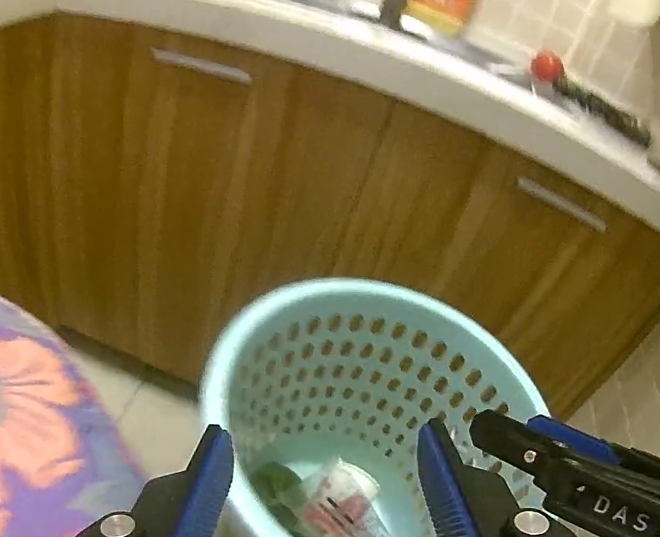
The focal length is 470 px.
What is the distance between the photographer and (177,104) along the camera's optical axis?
60.1cm

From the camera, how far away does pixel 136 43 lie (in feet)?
1.824

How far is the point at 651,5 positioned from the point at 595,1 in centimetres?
40.9

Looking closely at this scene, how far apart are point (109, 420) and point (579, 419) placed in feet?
2.614

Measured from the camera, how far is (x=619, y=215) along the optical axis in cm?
54.3

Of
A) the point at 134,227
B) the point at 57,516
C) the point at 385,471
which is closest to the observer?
the point at 57,516

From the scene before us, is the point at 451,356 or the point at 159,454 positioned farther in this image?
the point at 159,454

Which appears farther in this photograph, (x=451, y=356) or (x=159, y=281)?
(x=159, y=281)

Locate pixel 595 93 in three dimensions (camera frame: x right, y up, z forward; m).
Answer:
(0.542, 0.374, 0.815)

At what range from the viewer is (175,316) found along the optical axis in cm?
83.9

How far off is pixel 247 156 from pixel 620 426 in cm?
69.8

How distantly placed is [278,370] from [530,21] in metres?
0.972

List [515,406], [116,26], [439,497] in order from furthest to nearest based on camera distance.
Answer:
[116,26] → [515,406] → [439,497]

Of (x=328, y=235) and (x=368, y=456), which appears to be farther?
(x=328, y=235)

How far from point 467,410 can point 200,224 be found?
48.6cm

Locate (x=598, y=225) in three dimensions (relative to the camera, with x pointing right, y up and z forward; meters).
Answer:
(0.356, 0.064, 0.555)

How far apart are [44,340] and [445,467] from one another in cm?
21.3

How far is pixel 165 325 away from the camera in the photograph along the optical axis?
2.830 feet

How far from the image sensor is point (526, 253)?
24.15 inches

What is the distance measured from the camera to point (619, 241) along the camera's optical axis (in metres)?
0.562

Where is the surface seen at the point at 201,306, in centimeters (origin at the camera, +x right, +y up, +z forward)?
(-22.7, -6.4, 80.8)

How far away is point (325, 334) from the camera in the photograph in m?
0.411

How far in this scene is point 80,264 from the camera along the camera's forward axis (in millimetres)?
820
